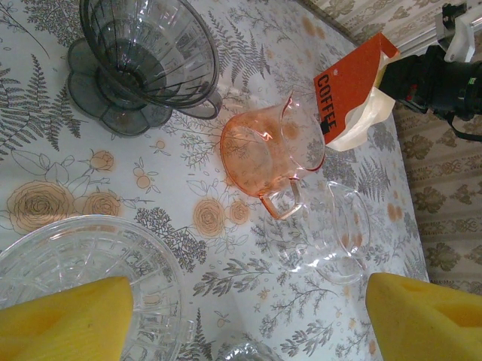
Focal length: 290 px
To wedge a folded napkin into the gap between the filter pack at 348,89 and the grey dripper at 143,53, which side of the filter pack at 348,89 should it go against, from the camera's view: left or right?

Left.

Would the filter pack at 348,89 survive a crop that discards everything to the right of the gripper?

No.

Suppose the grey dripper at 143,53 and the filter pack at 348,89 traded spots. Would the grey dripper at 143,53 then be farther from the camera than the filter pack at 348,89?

Yes.

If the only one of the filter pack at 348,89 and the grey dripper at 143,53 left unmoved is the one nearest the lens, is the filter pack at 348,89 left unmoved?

No.

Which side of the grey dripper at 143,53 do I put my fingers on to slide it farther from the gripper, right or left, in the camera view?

Right.

